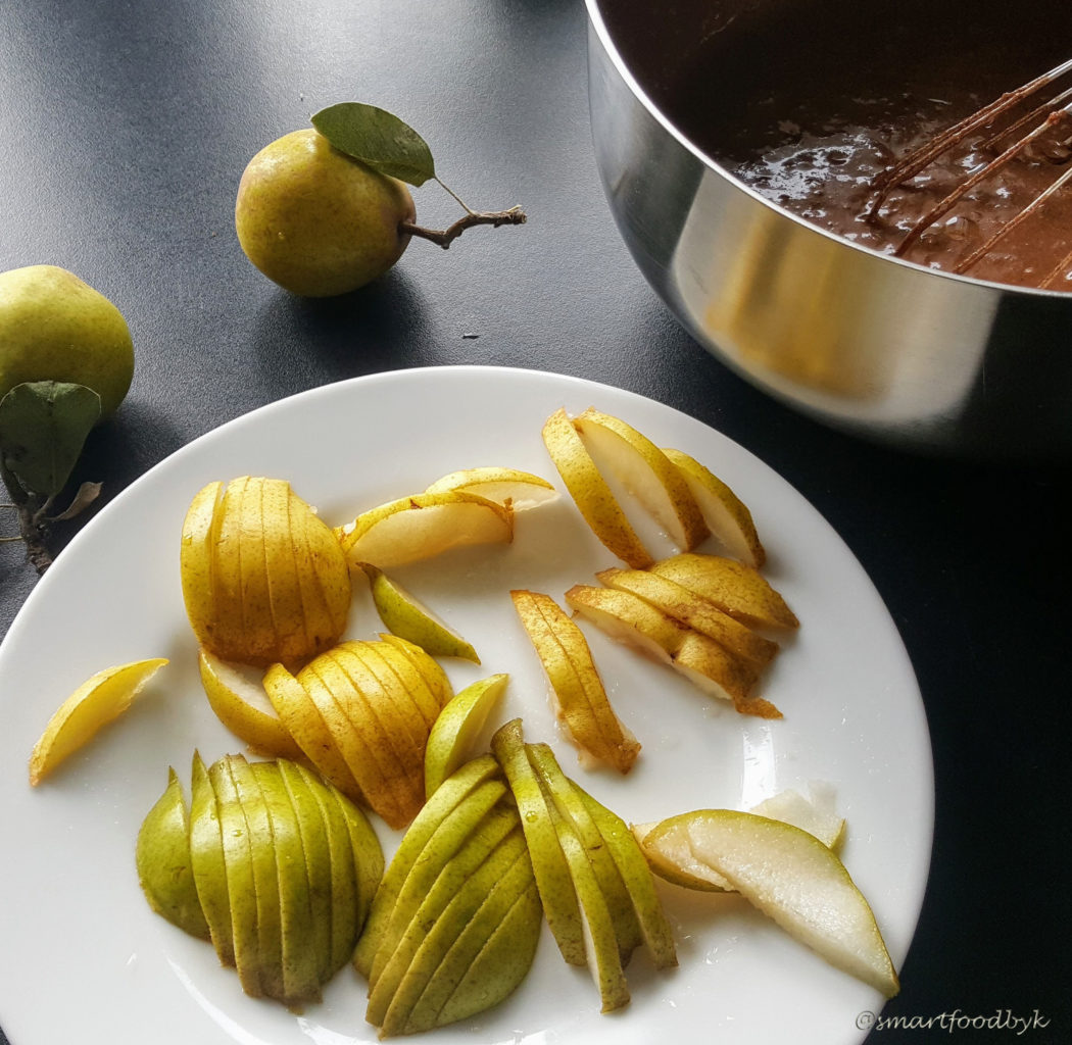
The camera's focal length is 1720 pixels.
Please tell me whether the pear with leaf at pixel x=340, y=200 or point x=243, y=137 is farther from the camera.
point x=243, y=137
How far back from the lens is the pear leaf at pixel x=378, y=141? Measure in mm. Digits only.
567
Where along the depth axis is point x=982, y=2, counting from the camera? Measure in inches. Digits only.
22.9
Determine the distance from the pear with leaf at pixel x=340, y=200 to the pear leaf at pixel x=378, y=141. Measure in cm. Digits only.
2.4
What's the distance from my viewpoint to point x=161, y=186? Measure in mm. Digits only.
644
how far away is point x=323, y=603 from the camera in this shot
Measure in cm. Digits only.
50.9
